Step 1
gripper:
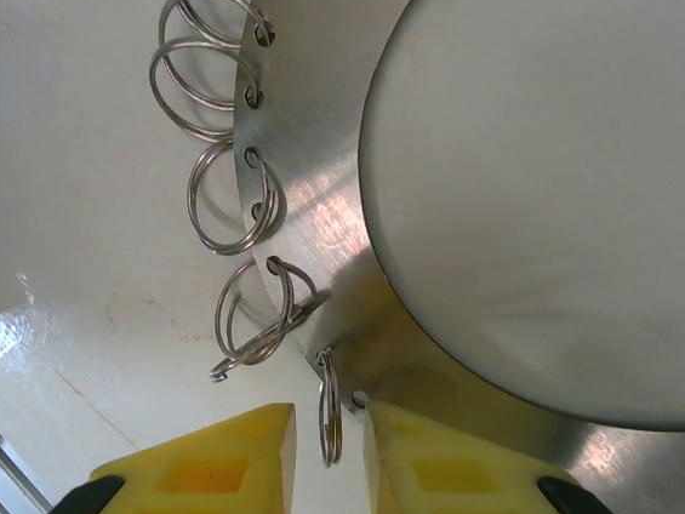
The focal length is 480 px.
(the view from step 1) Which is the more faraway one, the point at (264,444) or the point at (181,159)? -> Of the point at (264,444) and the point at (181,159), the one sitting further away is the point at (181,159).
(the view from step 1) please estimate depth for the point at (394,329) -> The point at (394,329) lies at roughly 9.8 cm from the camera.
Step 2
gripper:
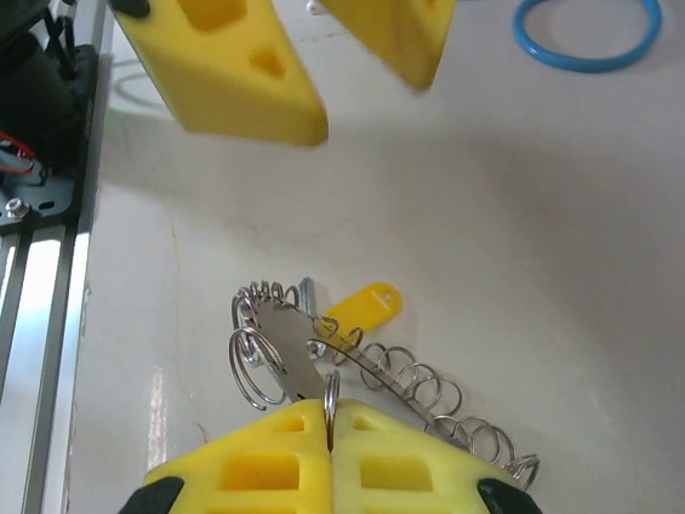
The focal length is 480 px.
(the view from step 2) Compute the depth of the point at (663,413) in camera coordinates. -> The camera is separated from the point at (663,413) by 22.4 cm.
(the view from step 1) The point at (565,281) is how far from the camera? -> Seen from the camera, the point at (565,281) lies at a depth of 8.3 cm.
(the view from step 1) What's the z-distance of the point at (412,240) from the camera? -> The estimated depth of the point at (412,240) from the camera is 9.2 cm.
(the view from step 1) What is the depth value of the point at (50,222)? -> Looking through the camera, the point at (50,222) is about 13.0 cm away.
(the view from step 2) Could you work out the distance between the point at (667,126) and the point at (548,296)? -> As the crow flies, the point at (667,126) to the point at (548,296) is 16.8 cm.
